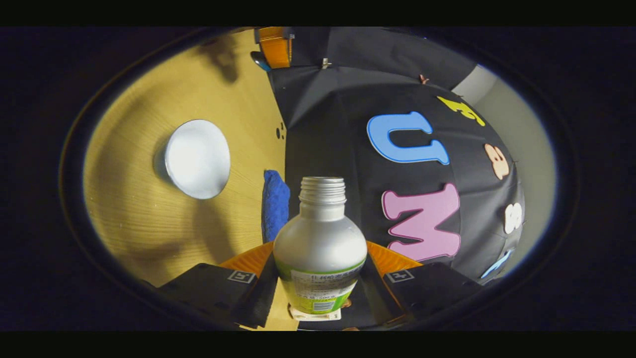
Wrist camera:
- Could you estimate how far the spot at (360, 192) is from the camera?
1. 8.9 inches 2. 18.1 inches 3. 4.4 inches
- 2. 18.1 inches
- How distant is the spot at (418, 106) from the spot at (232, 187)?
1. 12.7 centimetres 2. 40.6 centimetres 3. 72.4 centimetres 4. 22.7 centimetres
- 3. 72.4 centimetres
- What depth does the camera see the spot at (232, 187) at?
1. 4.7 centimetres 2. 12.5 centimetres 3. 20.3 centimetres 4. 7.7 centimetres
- 3. 20.3 centimetres
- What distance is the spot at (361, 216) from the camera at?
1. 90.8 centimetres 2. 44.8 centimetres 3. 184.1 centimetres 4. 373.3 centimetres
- 2. 44.8 centimetres
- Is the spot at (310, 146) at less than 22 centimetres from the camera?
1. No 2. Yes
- 1. No
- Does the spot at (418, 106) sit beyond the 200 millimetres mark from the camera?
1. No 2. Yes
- 2. Yes
